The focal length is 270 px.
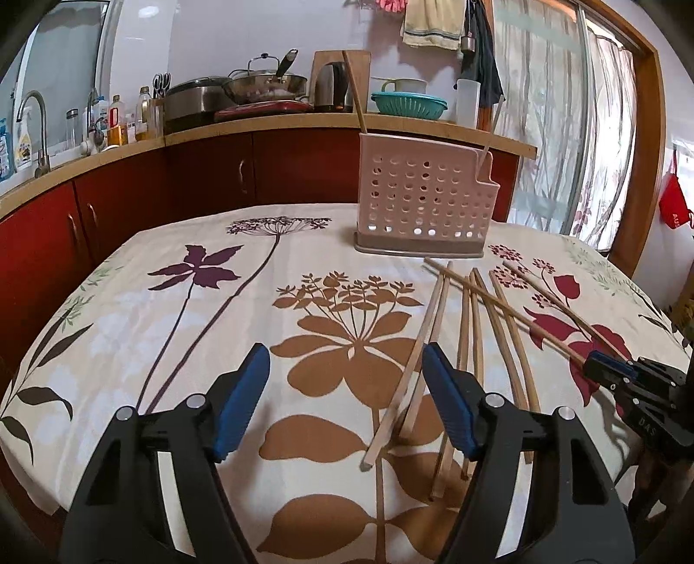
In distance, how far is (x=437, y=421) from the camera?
0.14 m

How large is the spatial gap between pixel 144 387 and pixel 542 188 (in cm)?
173.7

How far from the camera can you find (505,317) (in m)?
0.23

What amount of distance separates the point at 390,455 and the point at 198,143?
34.96 inches

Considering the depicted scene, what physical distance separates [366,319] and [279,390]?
0.10 m

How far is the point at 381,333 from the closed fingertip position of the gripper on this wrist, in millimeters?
90

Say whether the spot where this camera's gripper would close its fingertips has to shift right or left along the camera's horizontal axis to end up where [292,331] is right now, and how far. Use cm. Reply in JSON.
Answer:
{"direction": "left", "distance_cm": 4.4}

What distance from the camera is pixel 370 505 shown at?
101mm

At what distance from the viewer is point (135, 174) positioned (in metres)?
0.57

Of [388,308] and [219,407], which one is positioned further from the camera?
[388,308]

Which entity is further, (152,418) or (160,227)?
(160,227)

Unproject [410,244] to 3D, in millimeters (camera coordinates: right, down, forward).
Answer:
(81, -46, 329)

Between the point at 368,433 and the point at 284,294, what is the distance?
6.17 inches

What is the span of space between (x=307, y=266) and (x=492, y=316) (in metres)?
0.21

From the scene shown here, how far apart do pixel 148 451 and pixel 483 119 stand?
4.333 feet

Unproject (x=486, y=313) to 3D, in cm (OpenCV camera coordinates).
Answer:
(13.9, 3.3, 24.0)

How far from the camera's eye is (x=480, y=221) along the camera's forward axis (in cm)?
31.5

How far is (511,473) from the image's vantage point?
0.04 metres

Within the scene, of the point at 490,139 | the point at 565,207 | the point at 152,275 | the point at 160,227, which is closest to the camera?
the point at 152,275

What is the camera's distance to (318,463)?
0.12 metres

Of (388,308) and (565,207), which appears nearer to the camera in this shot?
(388,308)

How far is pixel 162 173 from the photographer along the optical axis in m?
0.69

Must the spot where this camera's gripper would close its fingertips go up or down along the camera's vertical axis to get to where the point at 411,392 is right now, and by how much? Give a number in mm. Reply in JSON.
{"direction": "down", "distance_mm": 40}

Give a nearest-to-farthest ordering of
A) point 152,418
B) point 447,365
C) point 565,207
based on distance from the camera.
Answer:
point 152,418, point 447,365, point 565,207

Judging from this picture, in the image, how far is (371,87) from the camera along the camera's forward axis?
93.8cm

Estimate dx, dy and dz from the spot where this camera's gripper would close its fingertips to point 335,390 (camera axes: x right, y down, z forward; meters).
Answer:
(-0.007, 0.038, 0.035)

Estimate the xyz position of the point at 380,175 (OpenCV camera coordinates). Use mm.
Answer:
(38, -118, 285)
